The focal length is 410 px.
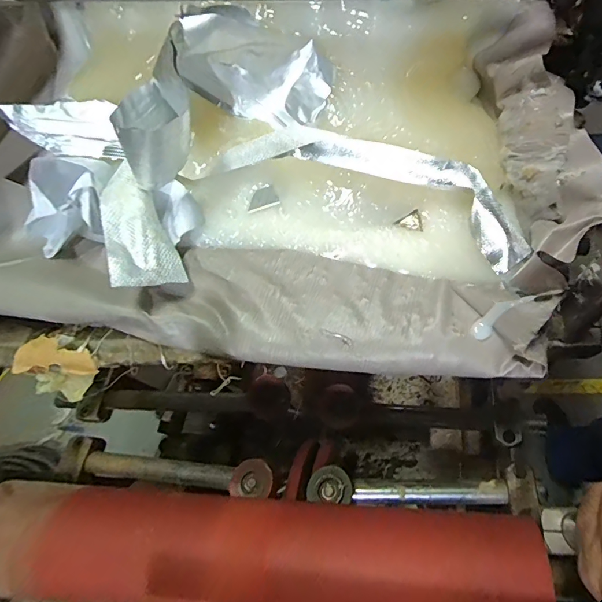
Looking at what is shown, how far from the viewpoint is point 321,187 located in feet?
0.963

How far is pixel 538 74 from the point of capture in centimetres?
24.0

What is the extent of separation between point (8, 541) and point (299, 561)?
234 millimetres

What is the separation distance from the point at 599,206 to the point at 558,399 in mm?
1311

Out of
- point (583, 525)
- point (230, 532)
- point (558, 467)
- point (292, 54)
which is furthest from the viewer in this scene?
point (558, 467)

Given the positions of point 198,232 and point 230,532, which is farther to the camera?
point 230,532

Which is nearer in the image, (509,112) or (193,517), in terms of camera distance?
(509,112)

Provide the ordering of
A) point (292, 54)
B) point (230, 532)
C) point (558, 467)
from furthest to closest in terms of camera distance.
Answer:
1. point (558, 467)
2. point (230, 532)
3. point (292, 54)

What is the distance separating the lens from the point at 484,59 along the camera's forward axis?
27.4cm

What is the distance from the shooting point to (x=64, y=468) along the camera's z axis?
1.974 feet

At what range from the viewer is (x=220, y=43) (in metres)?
0.275

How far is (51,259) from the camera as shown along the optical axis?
1.082 ft

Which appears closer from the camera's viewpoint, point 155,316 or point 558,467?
point 155,316

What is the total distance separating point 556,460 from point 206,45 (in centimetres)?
146.1

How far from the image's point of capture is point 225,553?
0.362m

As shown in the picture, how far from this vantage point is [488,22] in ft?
0.909

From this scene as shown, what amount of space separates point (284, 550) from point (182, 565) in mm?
78

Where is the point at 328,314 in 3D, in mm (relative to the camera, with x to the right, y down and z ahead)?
(20, 6, 271)

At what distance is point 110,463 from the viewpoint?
60.1cm

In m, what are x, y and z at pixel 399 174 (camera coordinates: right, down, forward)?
(0.070, -0.091, 0.270)

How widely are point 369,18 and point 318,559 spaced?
1.437ft

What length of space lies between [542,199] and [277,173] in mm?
192

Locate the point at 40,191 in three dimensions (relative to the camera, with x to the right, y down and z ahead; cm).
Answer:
(-16.7, -7.6, 29.2)
